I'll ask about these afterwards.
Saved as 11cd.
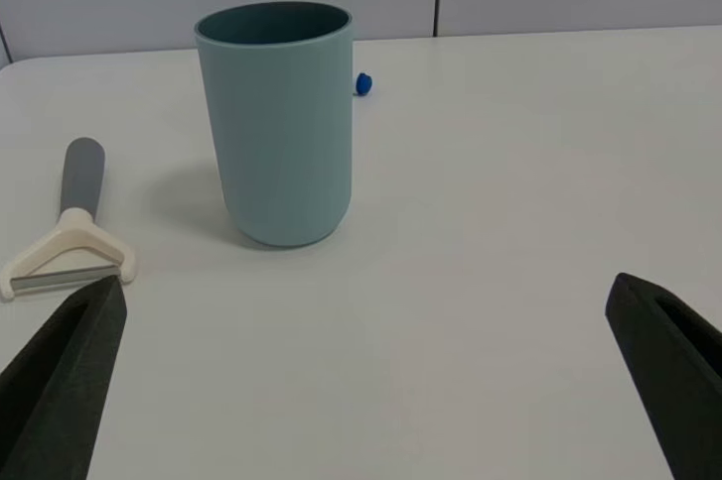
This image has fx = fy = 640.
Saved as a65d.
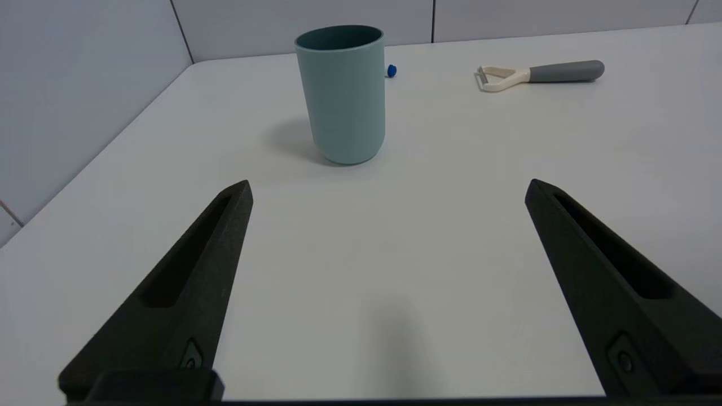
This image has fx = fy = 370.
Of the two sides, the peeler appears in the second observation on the right.
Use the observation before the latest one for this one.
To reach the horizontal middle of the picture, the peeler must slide right.
